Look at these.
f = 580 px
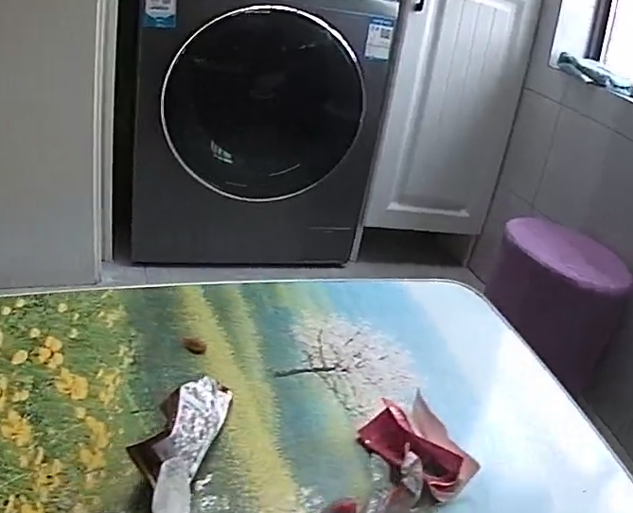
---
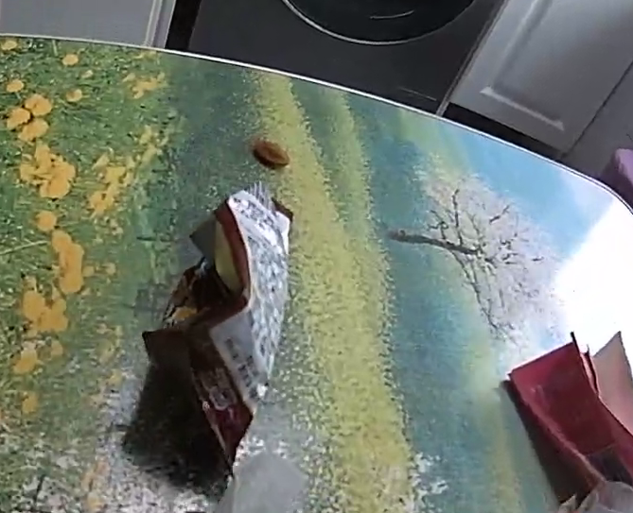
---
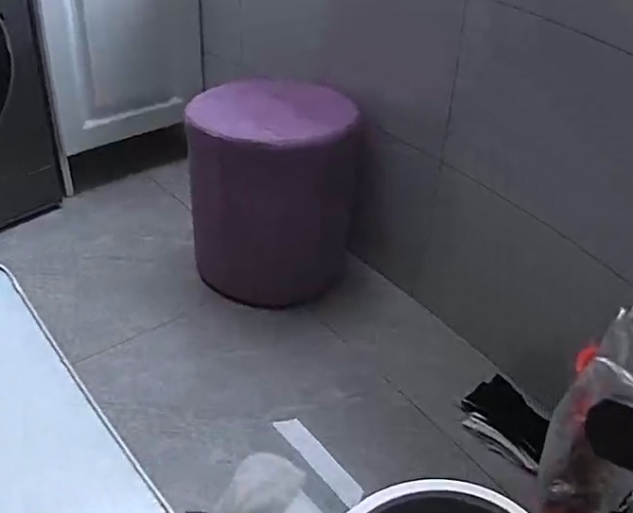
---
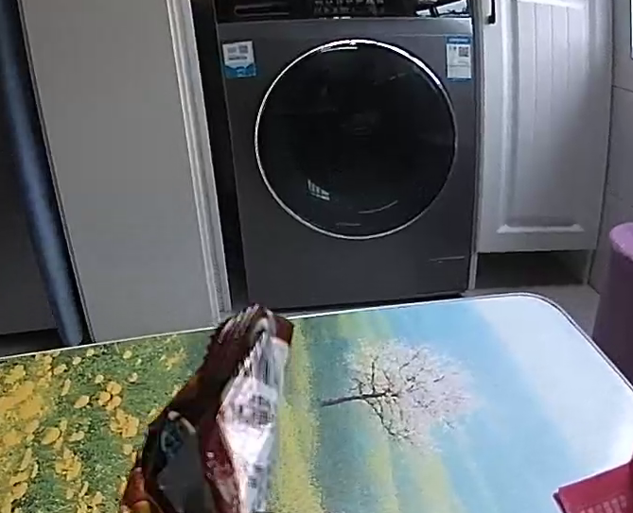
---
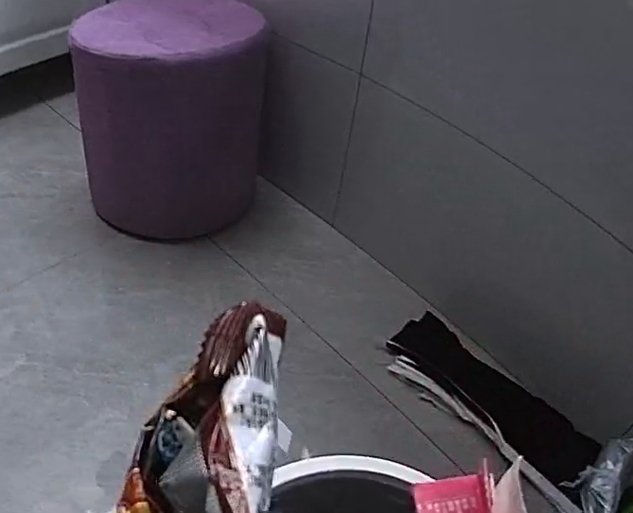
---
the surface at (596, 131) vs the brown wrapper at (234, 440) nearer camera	the brown wrapper at (234, 440)
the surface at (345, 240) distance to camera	1020 mm
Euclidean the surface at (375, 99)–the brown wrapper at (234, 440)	798 mm
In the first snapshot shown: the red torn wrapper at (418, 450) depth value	346 mm
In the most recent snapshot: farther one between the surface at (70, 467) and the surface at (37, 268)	the surface at (37, 268)
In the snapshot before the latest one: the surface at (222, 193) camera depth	1390 mm
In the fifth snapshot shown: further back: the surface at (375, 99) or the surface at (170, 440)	the surface at (375, 99)
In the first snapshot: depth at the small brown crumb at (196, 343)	428 mm
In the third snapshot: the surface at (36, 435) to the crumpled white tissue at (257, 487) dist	231 mm
